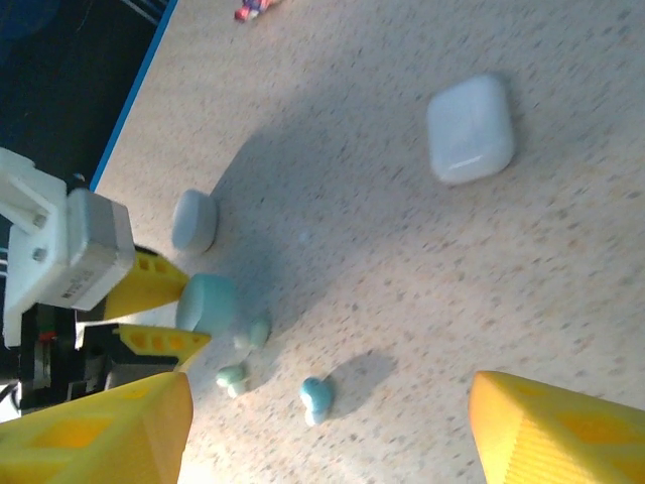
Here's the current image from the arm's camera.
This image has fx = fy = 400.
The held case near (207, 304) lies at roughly 248 mm from the camera.
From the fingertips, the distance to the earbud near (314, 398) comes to 149 mm.
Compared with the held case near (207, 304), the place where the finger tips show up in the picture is lower.
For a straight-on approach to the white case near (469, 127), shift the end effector 74 mm to the right and 37 mm up.
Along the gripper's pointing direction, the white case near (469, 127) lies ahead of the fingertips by 146 mm.
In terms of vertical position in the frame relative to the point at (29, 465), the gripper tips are further up.
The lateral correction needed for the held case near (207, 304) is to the left.
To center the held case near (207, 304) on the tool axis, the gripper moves 76 mm to the left and 70 mm down.
